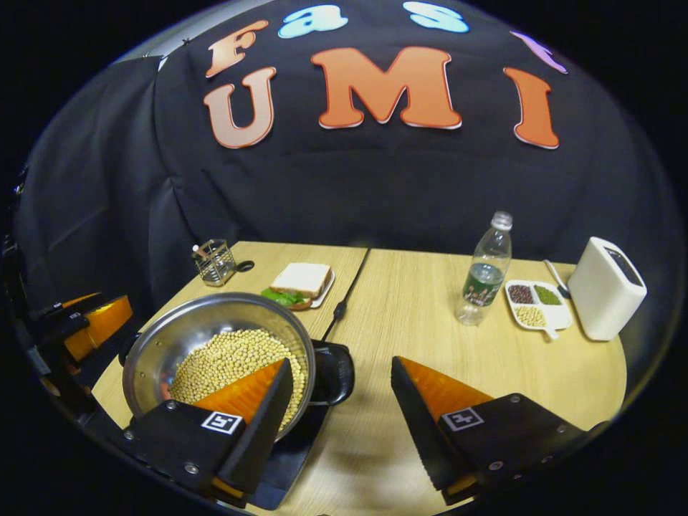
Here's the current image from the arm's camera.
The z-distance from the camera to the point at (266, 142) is fifty-five centimetres.
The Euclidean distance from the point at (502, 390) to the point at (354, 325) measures twenty-nine centimetres.
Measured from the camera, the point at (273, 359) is twenty-four centimetres away.
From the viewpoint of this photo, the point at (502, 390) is twenty-two centimetres away.
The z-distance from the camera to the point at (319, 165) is fifty-seven centimetres.
